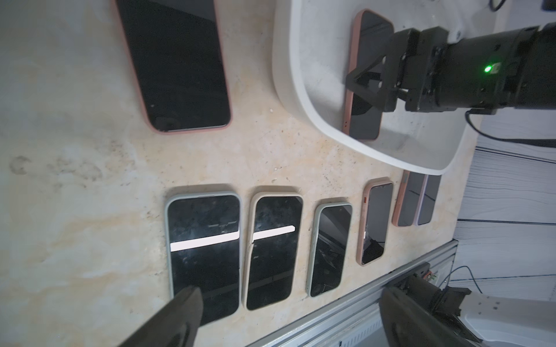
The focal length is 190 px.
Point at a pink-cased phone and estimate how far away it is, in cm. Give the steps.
Position in the image: (177, 66)
Edge pixels: (134, 68), (221, 55)
Apparent span = √((221 - 134)² + (68 - 55)²) = 88 px
Real span ≈ 7.0 cm
Distance from the camera = focal length · real span / apparent span = 190 · 7.0 / 88 = 15.1 cm
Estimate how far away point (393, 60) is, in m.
0.18
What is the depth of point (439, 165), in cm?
30.6
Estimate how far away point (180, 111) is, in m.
0.17
